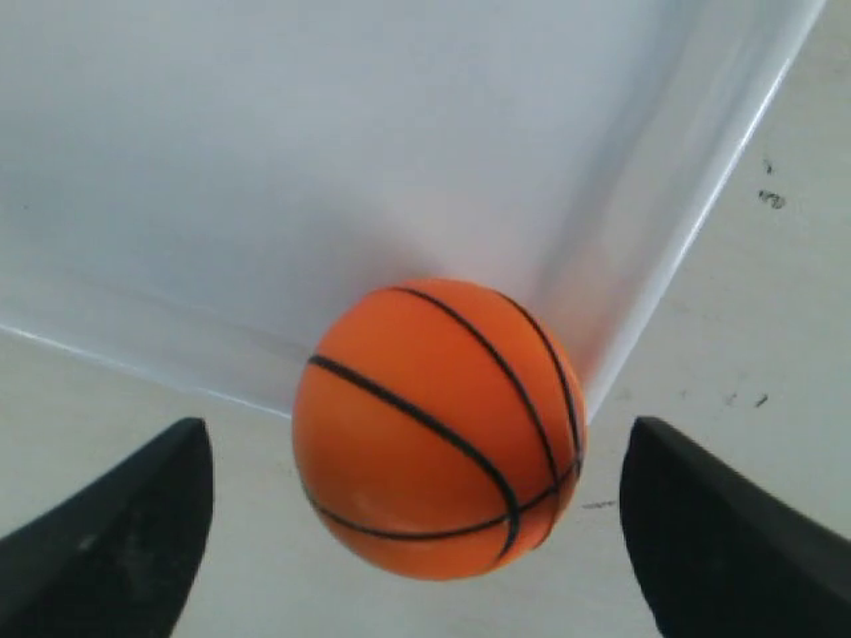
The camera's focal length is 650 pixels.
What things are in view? There is an orange toy basketball, a white tray or box, a pale marked surface and two dark gripper fingers.
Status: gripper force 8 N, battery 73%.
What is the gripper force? The gripper force is 8 N.
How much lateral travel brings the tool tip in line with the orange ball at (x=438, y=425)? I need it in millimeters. right: 3
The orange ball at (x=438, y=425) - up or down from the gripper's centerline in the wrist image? up
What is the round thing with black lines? A toy basketball.
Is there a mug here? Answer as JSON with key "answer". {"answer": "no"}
